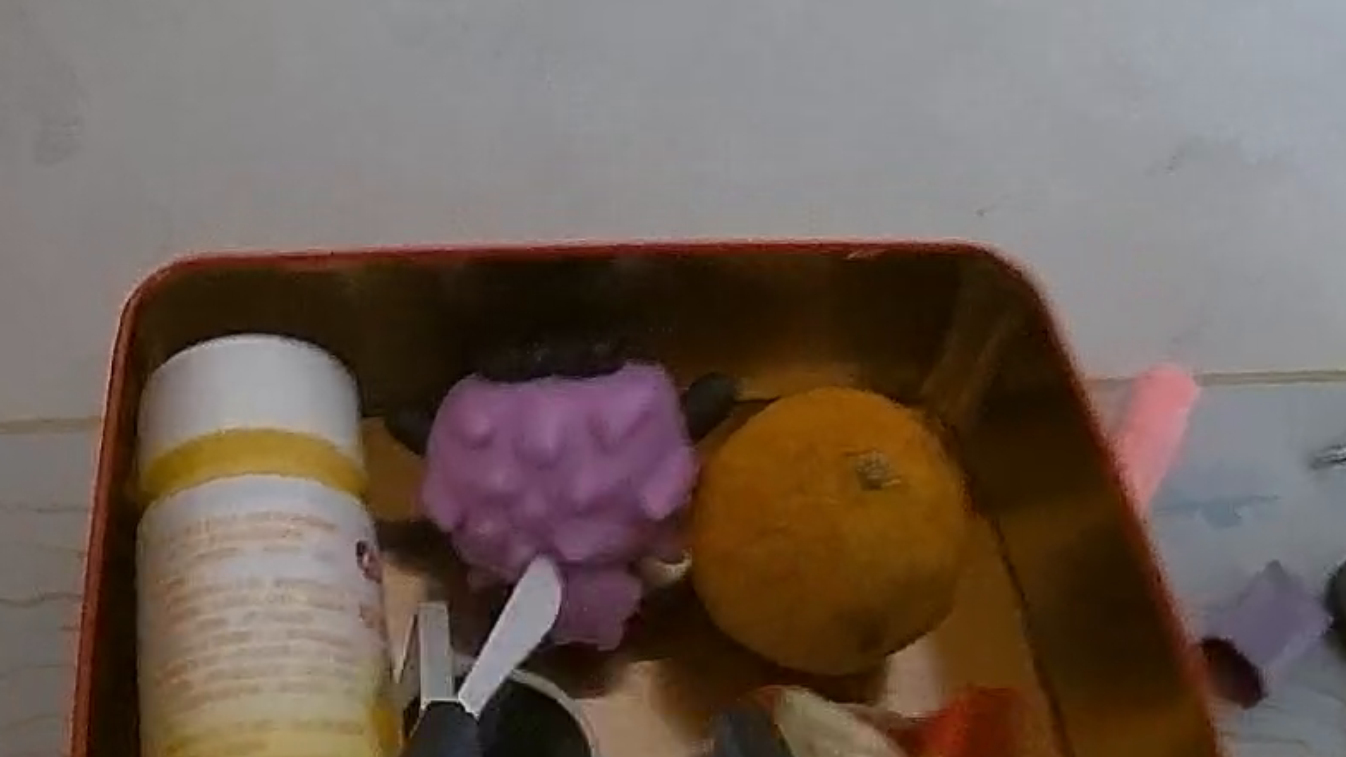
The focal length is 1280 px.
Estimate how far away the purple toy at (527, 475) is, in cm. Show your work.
Actual span: about 4.8 cm
Edge pixels: (427, 440), (676, 527)
Apparent span = sqrt((676 - 427)^2 + (527 - 440)^2) = 264 px
Depth = focal length * actual span / apparent span = 1280 * 4.8 / 264 = 23.3 cm
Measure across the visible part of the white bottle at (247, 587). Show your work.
Actual span: about 4.3 cm
Edge pixels: (137, 592), (382, 583)
Apparent span = sqrt((382 - 137)^2 + (592 - 583)^2) = 245 px
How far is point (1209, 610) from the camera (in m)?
0.284
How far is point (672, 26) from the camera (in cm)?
39.3
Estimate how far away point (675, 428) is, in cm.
23.7
